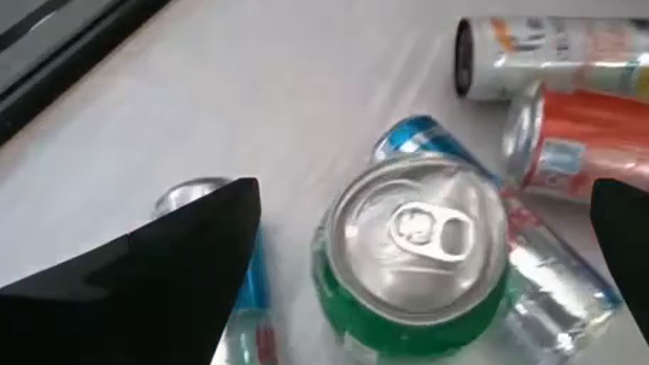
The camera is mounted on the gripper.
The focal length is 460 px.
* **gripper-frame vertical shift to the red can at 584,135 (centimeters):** 3 down
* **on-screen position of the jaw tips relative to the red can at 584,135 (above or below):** below
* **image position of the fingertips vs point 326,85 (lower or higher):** lower
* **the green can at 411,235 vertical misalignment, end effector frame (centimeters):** 2 down
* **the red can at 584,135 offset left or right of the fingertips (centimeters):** 10 to the right
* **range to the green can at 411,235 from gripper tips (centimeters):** 3
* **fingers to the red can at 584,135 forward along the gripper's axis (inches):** 5
